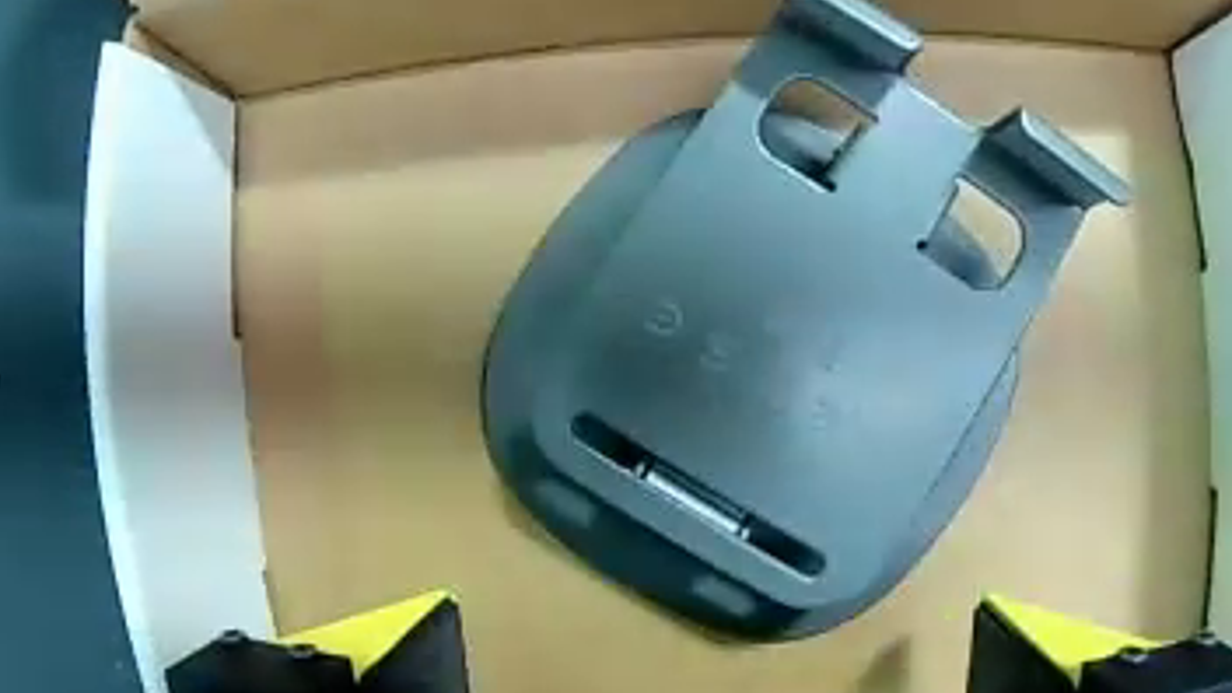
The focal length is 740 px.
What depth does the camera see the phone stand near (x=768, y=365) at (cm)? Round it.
10 cm
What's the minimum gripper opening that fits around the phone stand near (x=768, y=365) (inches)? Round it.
3 in
